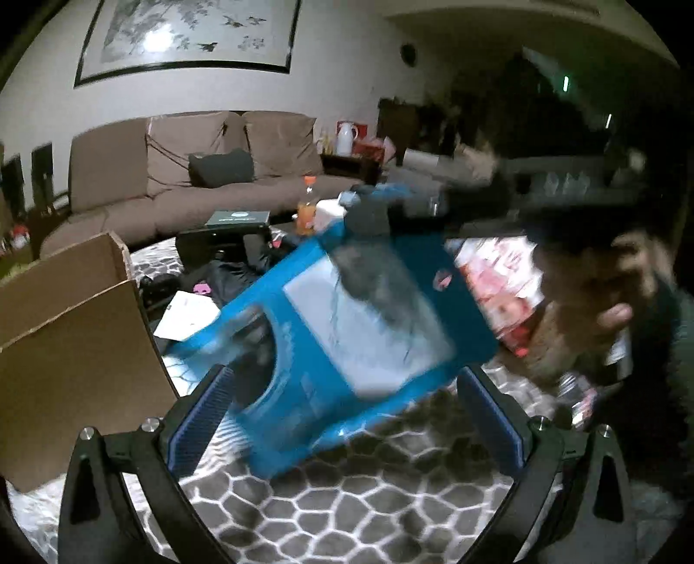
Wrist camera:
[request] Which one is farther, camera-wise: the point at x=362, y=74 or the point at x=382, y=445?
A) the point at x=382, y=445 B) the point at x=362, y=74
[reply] B
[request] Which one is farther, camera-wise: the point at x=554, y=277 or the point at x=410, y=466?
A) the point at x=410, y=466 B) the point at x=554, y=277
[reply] A
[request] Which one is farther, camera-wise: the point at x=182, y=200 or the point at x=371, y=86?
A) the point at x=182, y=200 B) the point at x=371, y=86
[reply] B
